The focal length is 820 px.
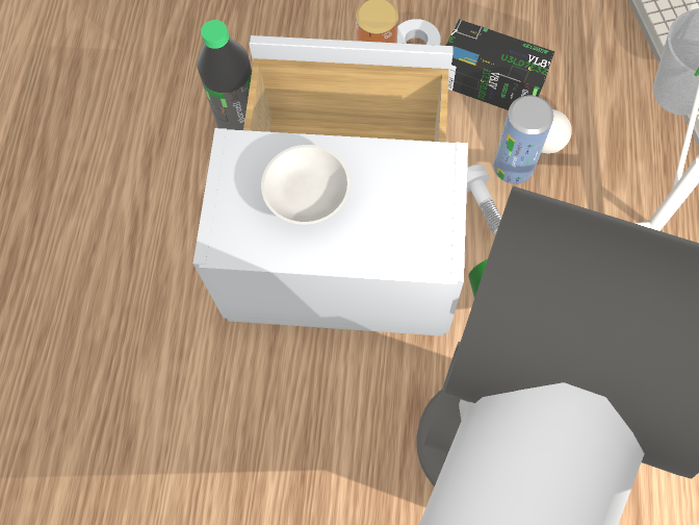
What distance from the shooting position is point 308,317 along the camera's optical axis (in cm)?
97.2

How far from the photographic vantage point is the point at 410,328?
98.2cm

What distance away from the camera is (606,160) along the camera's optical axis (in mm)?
1081

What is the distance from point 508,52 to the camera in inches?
41.83

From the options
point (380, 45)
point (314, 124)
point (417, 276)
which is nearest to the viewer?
point (417, 276)

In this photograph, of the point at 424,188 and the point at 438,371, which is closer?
the point at 424,188

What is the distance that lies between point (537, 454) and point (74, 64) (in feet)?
3.295

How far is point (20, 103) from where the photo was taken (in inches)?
44.84

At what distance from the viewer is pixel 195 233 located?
1.059 m

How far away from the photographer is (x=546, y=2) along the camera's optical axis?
46.37 inches

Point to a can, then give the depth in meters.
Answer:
(522, 139), 0.964 meters

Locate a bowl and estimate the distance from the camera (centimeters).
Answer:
(305, 184), 87.1 centimeters

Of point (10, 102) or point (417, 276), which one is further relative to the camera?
point (10, 102)

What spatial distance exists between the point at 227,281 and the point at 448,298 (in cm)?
23.7

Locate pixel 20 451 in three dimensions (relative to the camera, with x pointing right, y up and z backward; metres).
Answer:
(-0.385, -0.221, -0.962)

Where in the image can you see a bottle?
[225,75]

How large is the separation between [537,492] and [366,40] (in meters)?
0.780

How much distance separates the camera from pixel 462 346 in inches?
14.21

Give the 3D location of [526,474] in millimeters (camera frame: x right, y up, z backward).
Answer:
(75, -90, -348)

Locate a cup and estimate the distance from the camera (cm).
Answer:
(692,52), 94.4 cm

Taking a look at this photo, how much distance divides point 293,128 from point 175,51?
222 mm
